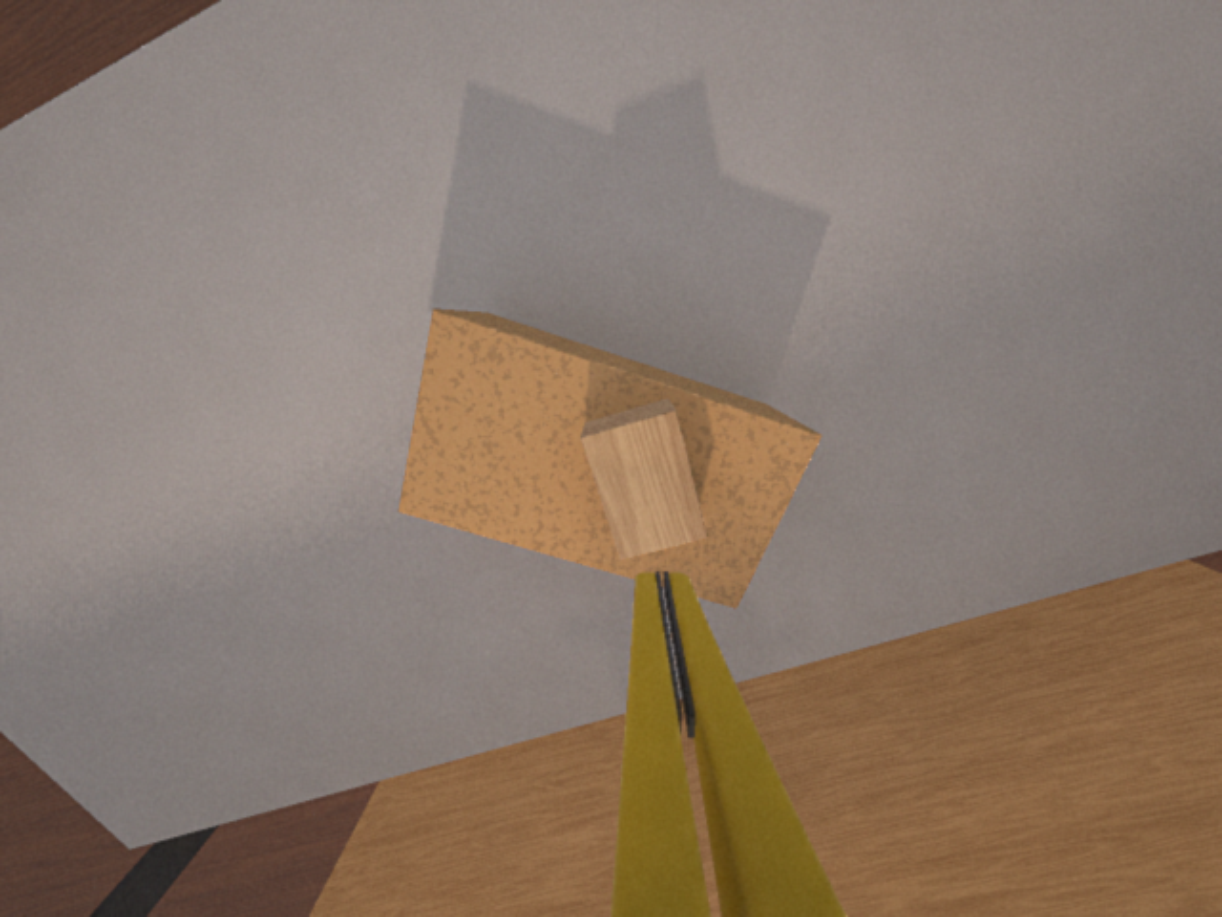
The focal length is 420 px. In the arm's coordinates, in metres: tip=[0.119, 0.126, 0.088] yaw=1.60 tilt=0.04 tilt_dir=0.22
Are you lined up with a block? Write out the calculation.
Block: at (644, 478)
Going straight down, the gripper lands at: (643, 465)
Error right in the image ≈ 0.001 m
Error up in the image ≈ -0.006 m
Image right, in the arm's axes = (cos(yaw), sin(yaw)) = (cos(1.60), sin(1.60)) = (-0.029, 1.000)
Image up, in the arm's axes = (-sin(yaw), cos(yaw)) = (-1.000, -0.029)
Move = error right × image right + error up × image up = 0.001 × (-0.029, 1.000) + (-0.006) × (-1.000, -0.029) = (0.006, 0.001) m
Goal = tip + move = (0.119, 0.126) + (0.006, 0.001) = (0.125, 0.127) m
Length of the move = √(0.006² + 0.001²) = 0.006 m
Lined up (within 0.02 m)? 0.006 < 0.02, so yes
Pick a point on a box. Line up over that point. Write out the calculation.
Box: at (535, 467)
Going straight down, the gripper lands at: (643, 465)
Error right in the image ≈ -0.052 m
Error up in the image ≈ -0.011 m
Image right, in the arm's axes = (cos(yaw), sin(yaw)) = (cos(1.60), sin(1.60)) = (-0.029, 1.000)
Image up, in the arm's axes = (-sin(yaw), cos(yaw)) = (-1.000, -0.029)
Move = error right × image right + error up × image up = -0.052 × (-0.029, 1.000) + (-0.011) × (-1.000, -0.029) = (0.013, -0.052) m
Goal = tip + move = (0.119, 0.126) + (0.013, -0.052) = (0.132, 0.074) m
Length of the move = √(0.013² + (-0.052)²) = 0.054 m
Lined up before the move (within 0.02 m)? 0.054 ≥ 0.02, so no
